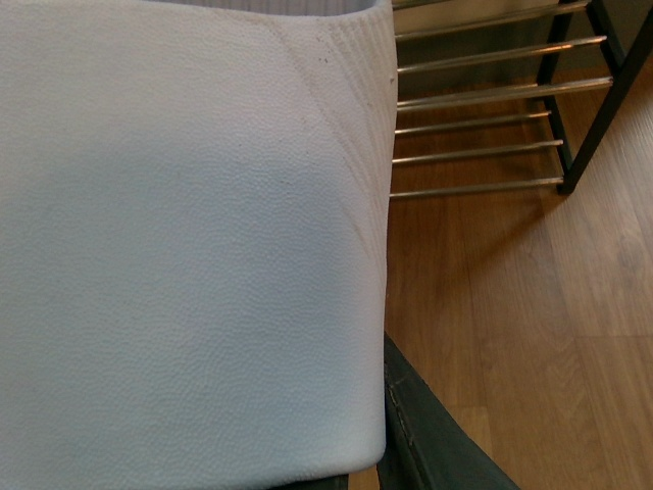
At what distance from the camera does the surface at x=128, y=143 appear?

0.061 meters

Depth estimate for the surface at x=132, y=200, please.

0.061 meters

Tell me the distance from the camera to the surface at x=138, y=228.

0.061 meters

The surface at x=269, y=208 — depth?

0.063 meters

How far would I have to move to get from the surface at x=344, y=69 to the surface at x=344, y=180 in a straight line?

0.019 meters

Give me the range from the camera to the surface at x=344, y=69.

0.069 meters

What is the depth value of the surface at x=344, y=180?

0.069 meters

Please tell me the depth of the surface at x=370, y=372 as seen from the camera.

0.070 meters

